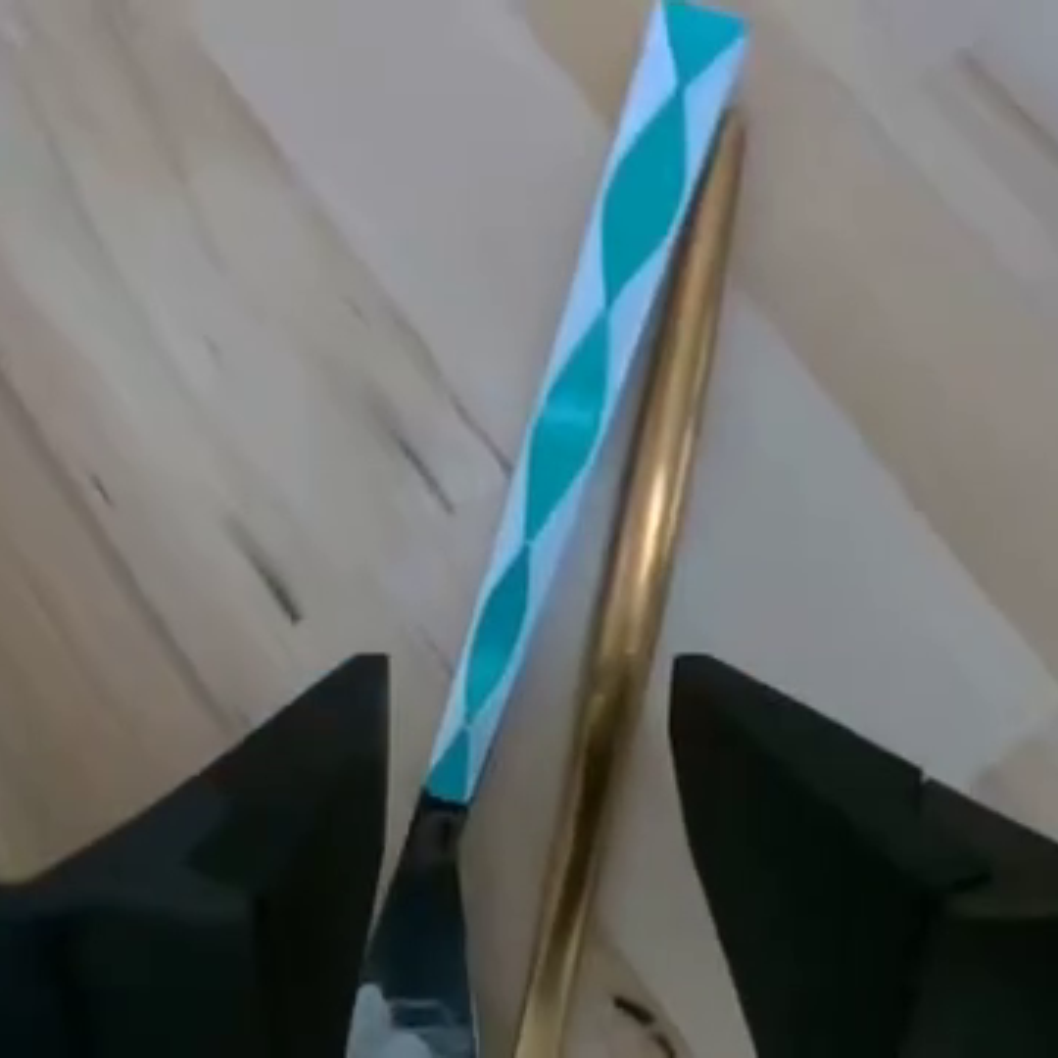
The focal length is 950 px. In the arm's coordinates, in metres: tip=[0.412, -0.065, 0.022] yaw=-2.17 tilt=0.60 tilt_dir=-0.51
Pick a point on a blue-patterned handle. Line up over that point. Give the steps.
Blue-patterned handle: at (683, 83)
Where the gripper would land: (528, 710)
Gap right in the picture ≈ 0.023 m
Gap up in the picture ≈ 0.086 m
Picture right, in the arm's axes = (cos(yaw), sin(yaw)) = (cos(-2.17), sin(-2.17)) = (-0.564, -0.826)
Picture up, in the arm's axes = (-sin(yaw), cos(yaw)) = (0.826, -0.564)
Move = gap right × picture right + gap up × picture up = 0.023 × (-0.564, -0.826) + 0.086 × (0.826, -0.564) = (0.058, -0.068) m
Goal = tip + move = (0.412, -0.065) + (0.058, -0.068) = (0.470, -0.133) m
Length of the move = √(0.058² + (-0.068)²) = 0.089 m
Lined up already (within 0.02 m)? 0.089 ≥ 0.02, so no
